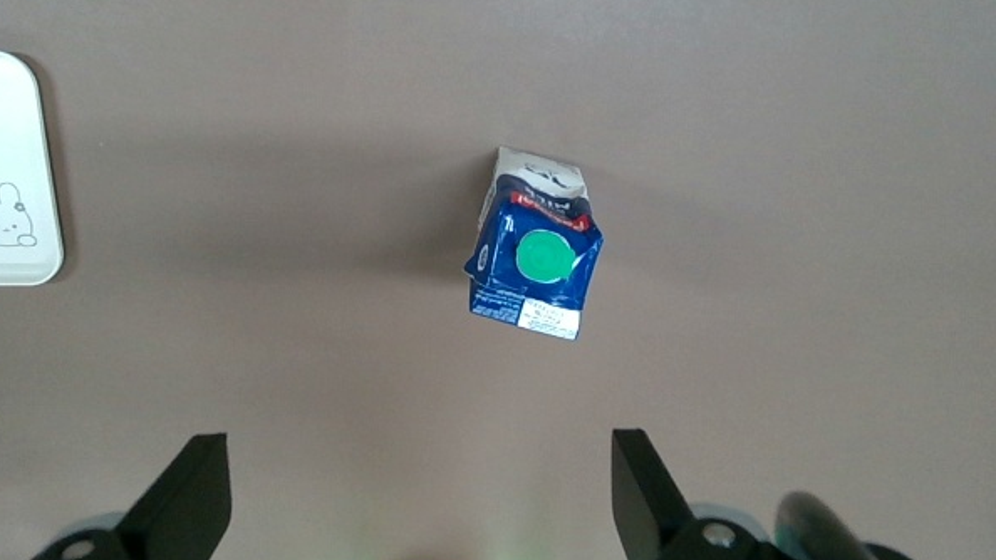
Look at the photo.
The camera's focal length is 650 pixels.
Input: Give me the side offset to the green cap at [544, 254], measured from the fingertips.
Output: right 6.3 cm
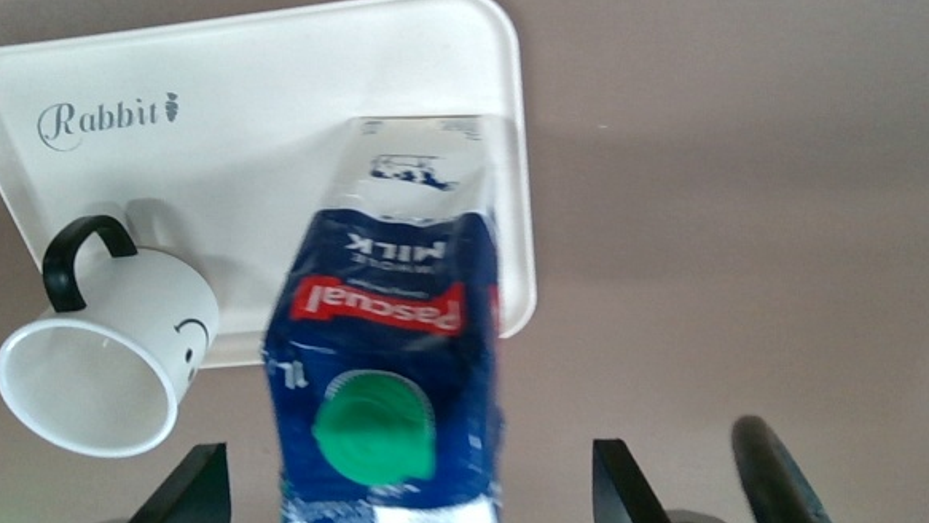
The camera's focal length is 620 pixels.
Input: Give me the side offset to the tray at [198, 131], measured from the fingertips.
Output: left 13.1 cm
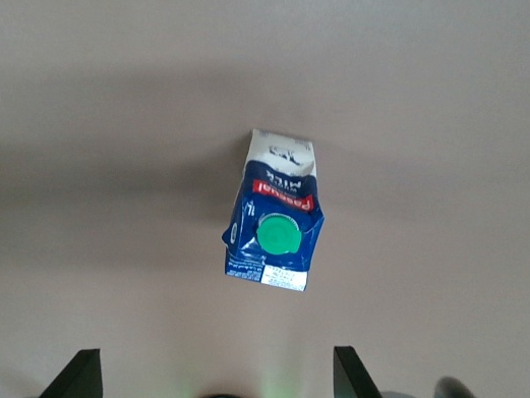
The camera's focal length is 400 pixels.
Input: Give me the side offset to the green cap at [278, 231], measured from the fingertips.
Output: right 4.0 cm
